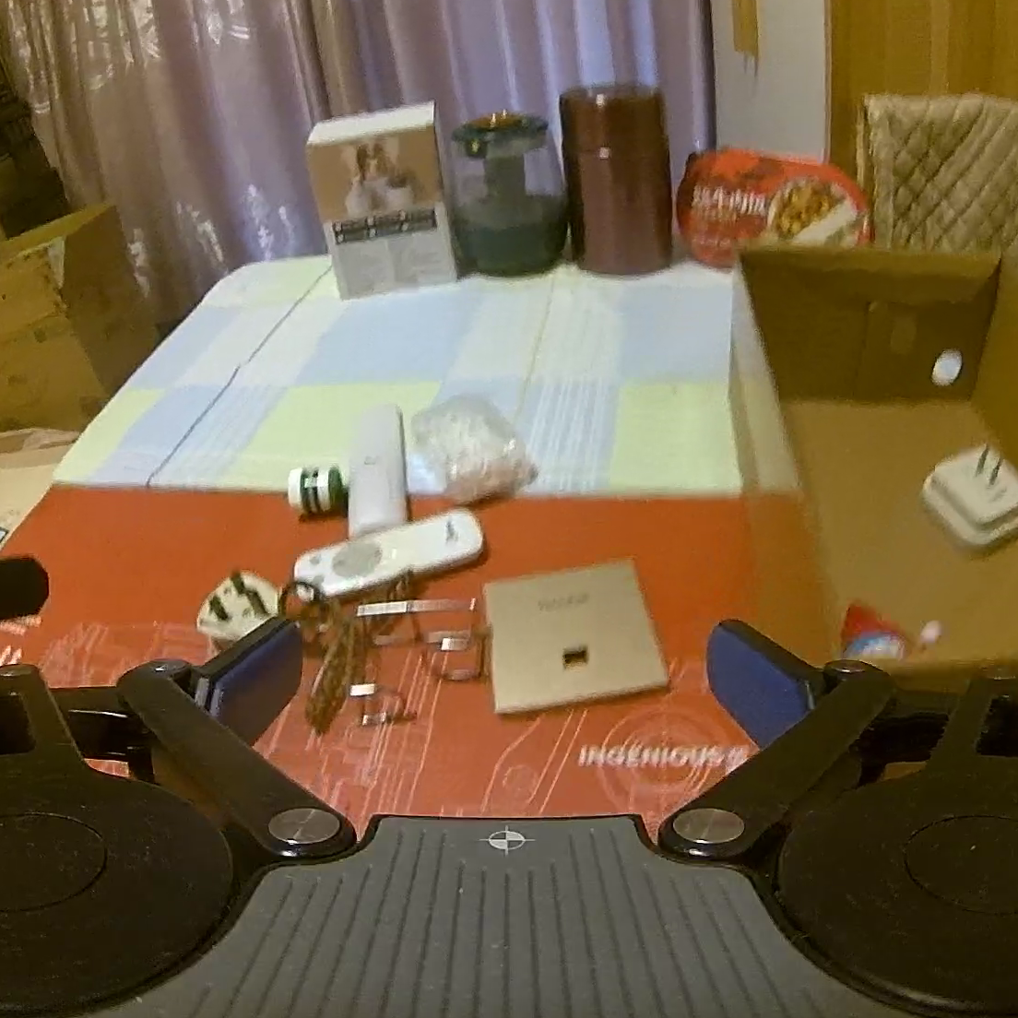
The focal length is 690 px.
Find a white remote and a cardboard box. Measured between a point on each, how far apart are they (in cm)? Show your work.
White remote: pixel (443, 541), depth ≈ 40.9 cm
Cardboard box: pixel (48, 329), depth ≈ 108.0 cm
Offset across the image ≈ 87.3 cm
Depth offset = 108.0 − 40.9 = 67.1 cm
Straight-line distance = √(offset across the image² + depth offset²) = √(87.3² + 67.1²) = 110.1 cm
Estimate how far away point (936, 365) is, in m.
0.450
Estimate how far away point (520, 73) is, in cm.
135.2
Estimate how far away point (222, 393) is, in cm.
60.9
